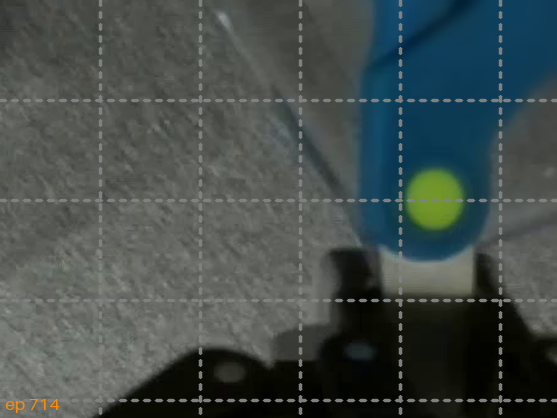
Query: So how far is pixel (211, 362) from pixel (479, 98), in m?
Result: 0.055 metres
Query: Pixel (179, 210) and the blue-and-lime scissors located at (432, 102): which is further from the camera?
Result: pixel (179, 210)
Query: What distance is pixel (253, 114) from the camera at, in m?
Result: 0.232 metres
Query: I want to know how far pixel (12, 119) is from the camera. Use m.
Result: 0.240 metres
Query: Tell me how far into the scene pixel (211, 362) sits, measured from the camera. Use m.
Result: 0.120 metres
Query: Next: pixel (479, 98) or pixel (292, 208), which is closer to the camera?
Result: pixel (479, 98)
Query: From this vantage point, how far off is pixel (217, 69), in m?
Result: 0.224 metres
